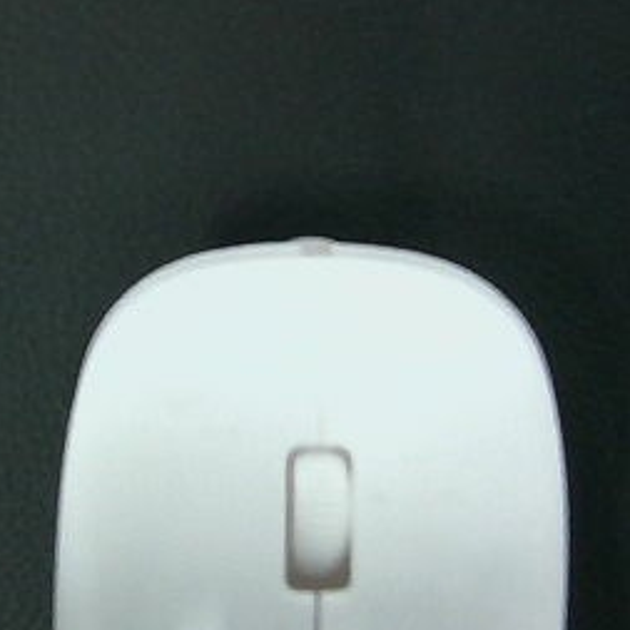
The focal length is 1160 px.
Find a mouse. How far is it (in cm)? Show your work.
Pixel: (312, 556)
Edge pixels: (56, 585), (564, 585)
Size in the image = 564 - 56 = 508 px
True size: about 5.9 cm
Depth = focal length * true size / size in the image = 1160 * 5.9 / 508 = 13.5 cm
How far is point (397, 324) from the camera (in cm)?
13.1
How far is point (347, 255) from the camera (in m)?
0.132
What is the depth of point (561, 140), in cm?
14.4
